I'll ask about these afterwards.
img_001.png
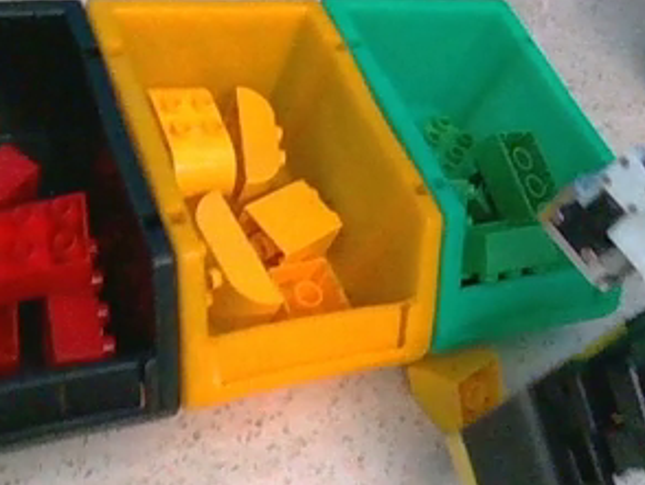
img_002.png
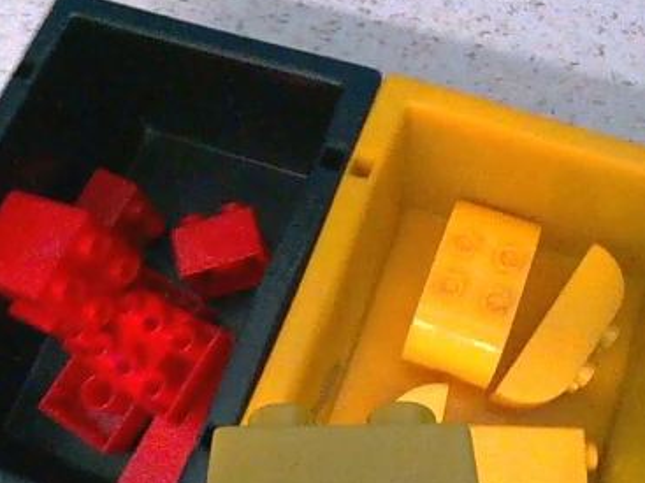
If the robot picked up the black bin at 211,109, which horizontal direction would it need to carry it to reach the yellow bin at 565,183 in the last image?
right
